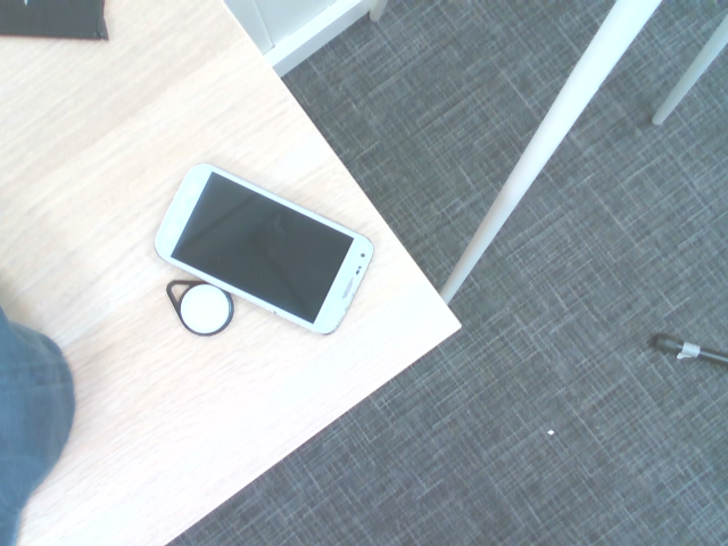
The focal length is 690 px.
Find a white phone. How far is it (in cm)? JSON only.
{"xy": [264, 246], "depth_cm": 46.3}
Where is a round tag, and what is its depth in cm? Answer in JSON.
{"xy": [206, 308], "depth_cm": 46.6}
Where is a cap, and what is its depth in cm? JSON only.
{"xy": [29, 438], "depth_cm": 40.5}
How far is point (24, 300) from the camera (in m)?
0.47
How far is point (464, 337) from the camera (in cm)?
119.1
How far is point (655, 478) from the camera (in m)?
1.18
